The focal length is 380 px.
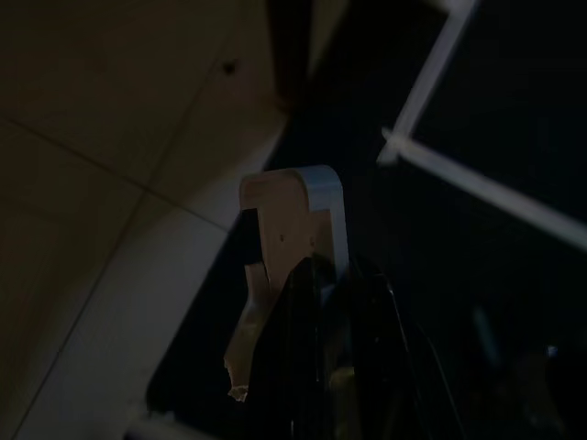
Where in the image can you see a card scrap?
(291, 220)

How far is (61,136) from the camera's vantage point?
2.727 feet

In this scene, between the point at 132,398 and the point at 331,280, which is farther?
the point at 132,398

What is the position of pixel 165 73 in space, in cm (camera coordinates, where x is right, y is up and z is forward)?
(-29.1, 32.2, 82.6)

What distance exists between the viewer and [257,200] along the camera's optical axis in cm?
14.2

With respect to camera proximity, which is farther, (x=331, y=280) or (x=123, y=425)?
(x=123, y=425)

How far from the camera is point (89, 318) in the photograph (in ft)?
2.380

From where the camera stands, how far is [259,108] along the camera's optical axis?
0.788 meters

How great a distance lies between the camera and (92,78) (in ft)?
2.754

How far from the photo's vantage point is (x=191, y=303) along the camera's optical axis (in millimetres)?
698

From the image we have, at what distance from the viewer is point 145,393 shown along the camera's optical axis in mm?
652

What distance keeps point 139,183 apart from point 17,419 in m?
0.485

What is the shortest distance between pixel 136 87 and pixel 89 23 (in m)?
0.202

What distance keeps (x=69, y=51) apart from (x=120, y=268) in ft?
1.702

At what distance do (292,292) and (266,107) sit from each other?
746 mm

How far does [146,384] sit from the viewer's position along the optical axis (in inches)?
25.91

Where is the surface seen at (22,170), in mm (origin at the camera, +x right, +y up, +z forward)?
(-611, 109, 828)
